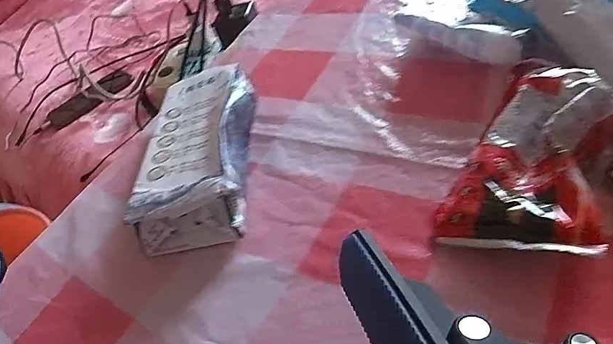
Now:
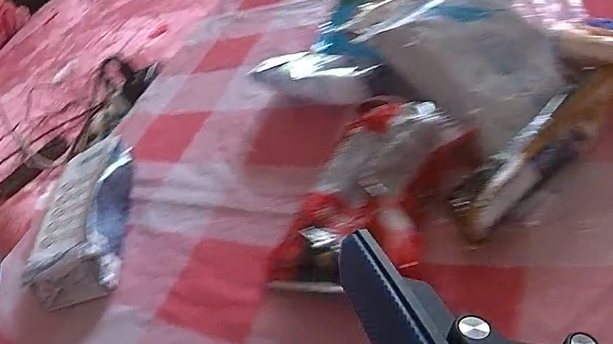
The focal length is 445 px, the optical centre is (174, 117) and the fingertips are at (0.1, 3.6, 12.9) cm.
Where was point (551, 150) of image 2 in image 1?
out of view
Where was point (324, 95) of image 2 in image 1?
[475, 50]
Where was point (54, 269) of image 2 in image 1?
[176, 205]
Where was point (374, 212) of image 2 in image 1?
[560, 170]
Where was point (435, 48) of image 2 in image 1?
[591, 21]
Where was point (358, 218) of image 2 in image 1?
[535, 176]
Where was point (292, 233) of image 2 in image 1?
[463, 185]
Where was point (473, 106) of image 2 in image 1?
out of view
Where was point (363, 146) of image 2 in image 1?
[533, 104]
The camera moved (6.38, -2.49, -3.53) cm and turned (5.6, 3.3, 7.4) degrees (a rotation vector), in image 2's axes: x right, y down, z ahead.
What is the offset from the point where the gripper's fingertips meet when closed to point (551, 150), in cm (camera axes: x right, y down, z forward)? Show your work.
Match in image 1: out of view, so can't triangulate
Depth ≈ 13.6 cm
Right of the camera ≈ 15.9 cm
Down from the camera ≈ 1.4 cm
Offset = (right, down, depth) - fingertips = (15.9, 1.4, 13.6) - (0.1, 3.6, 12.9) = (15.8, -2.2, 0.7) cm
Between the fingers? no
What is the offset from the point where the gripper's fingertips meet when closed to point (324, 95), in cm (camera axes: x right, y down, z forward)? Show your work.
Match in image 1: (475, 50)
Lens distortion: too large to triangulate
Depth ≈ 25.4 cm
Right of the camera ≈ 8.9 cm
Down from the camera ≈ -1.4 cm
Offset = (right, down, depth) - fingertips = (8.9, -1.4, 25.4) - (0.1, 3.6, 12.9) = (8.8, -5.0, 12.5) cm
Between the fingers? no
